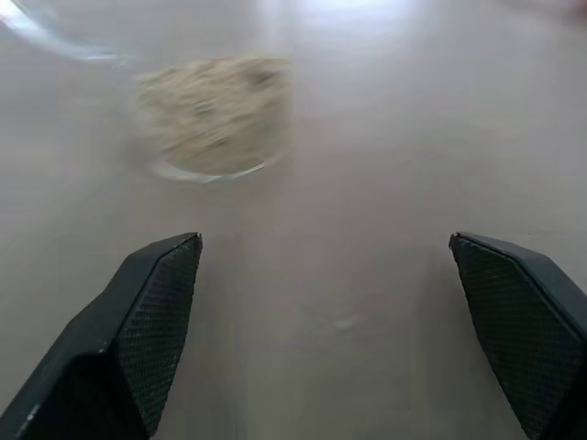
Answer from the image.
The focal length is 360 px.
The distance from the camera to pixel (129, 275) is 7.0 cm.
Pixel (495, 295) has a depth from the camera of 8.0 cm.
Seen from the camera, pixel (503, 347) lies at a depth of 7.7 cm.
